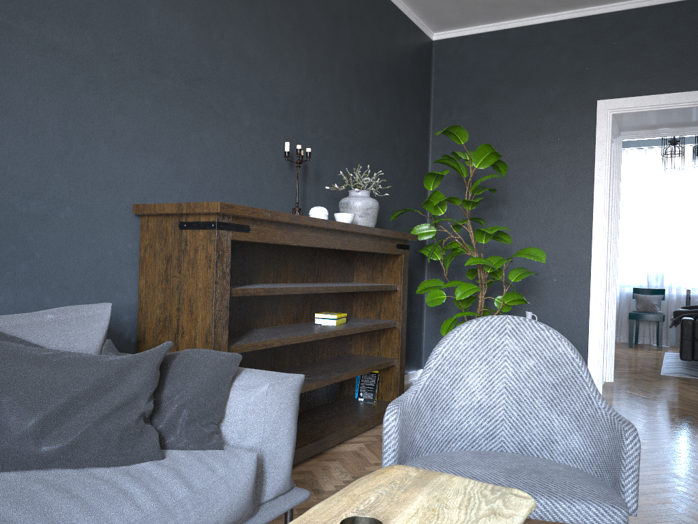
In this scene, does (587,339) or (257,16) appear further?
(587,339)

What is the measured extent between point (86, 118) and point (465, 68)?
3.68 m

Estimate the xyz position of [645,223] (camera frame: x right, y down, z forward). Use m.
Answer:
(4.18, -0.68, 8.52)

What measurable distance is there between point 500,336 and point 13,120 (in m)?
1.74

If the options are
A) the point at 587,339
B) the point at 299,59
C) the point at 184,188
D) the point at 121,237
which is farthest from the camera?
the point at 587,339

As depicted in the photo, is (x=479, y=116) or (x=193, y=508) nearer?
(x=193, y=508)

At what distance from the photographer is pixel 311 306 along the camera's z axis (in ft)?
11.8

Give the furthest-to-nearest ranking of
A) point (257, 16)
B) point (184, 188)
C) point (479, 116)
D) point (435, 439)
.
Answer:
point (479, 116) → point (257, 16) → point (184, 188) → point (435, 439)

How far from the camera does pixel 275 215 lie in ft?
8.27

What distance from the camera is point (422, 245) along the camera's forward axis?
523 centimetres

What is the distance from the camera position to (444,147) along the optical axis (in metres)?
5.22

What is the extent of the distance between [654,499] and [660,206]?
690 centimetres

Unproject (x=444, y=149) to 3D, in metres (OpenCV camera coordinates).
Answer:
(0.83, -1.05, 5.21)

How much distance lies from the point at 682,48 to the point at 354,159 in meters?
2.53

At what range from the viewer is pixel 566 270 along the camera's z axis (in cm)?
472

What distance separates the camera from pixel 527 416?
1.81 m

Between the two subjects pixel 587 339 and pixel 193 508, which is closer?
pixel 193 508

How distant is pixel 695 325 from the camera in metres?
5.93

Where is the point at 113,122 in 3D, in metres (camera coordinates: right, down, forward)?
(-0.92, -0.58, 2.36)

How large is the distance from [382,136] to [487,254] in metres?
1.36

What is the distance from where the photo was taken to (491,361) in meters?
1.86

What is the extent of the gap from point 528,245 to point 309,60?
236 cm

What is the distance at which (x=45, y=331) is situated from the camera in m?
1.77
